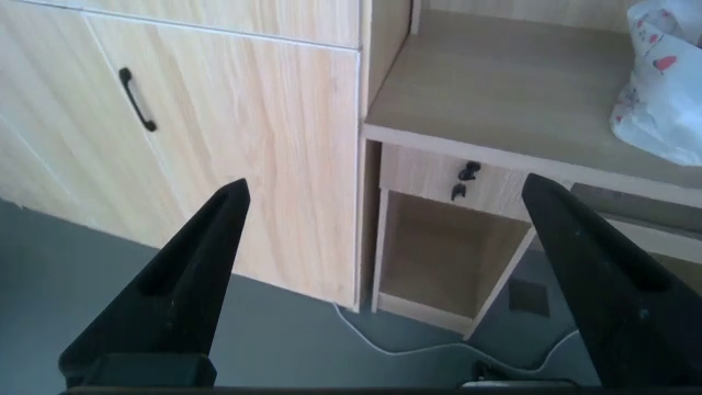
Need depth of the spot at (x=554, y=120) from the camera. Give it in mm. around 546 mm
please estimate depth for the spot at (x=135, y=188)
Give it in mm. around 855 mm
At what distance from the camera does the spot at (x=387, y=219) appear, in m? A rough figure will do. around 0.75 m
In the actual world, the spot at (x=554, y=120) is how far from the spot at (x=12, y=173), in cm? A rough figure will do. around 135 cm
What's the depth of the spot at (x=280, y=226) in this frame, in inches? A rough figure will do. around 31 in
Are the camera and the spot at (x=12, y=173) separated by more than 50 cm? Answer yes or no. yes
